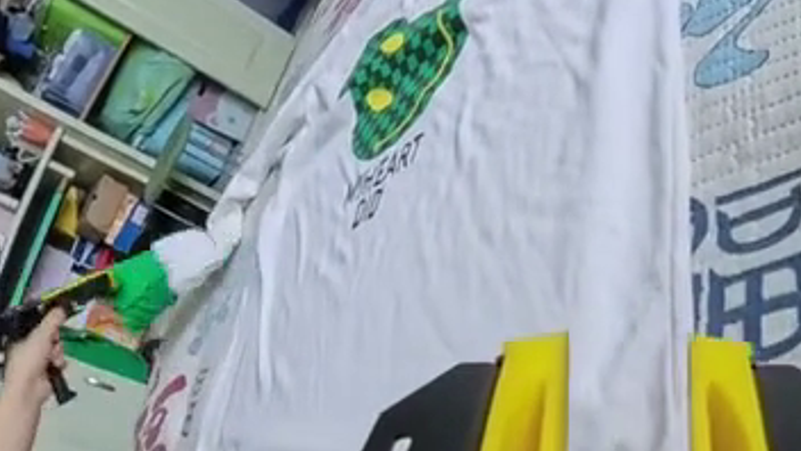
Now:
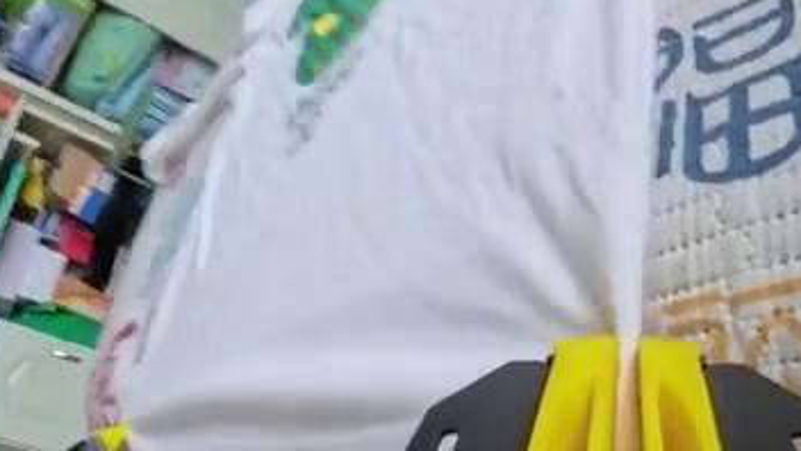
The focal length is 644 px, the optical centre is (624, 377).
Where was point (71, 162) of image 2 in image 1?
[107, 194]
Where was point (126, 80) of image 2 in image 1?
[161, 115]
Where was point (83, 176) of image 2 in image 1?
[118, 208]
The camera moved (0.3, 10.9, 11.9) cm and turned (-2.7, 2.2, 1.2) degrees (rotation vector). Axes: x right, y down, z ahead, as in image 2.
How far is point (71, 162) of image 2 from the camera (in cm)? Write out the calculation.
In image 1: (107, 194)
Lens distortion: too large to triangulate
Depth by eye ~ 436.7 cm
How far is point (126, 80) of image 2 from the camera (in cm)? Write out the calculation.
In image 1: (161, 115)
Lens distortion: too large to triangulate
Depth by eye ~ 459.3 cm
